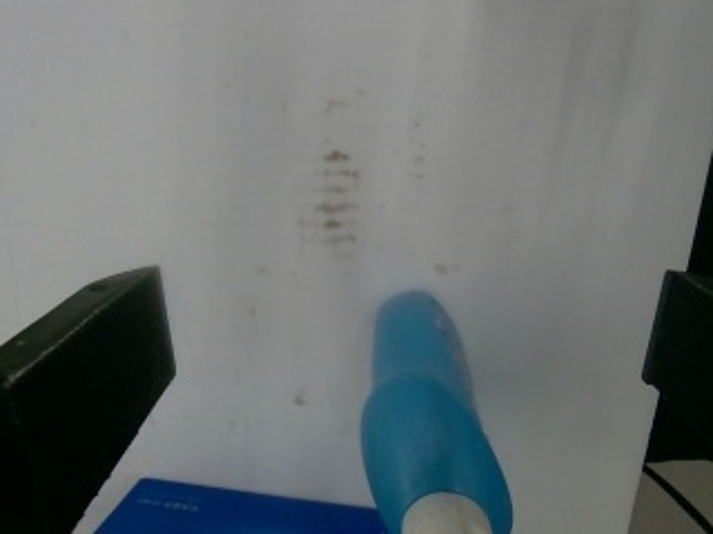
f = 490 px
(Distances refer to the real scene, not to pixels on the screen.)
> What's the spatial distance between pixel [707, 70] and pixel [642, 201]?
Just about 0.086 meters.
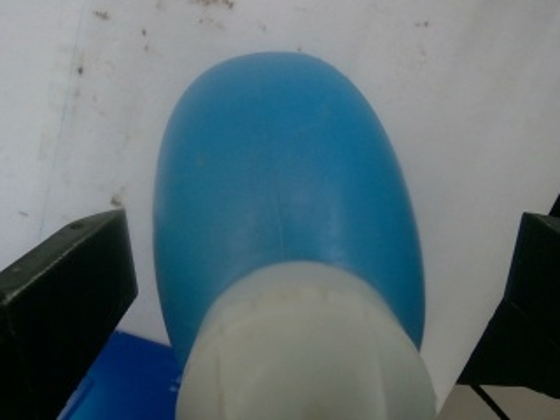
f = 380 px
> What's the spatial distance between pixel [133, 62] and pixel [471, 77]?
Just about 0.191 meters.
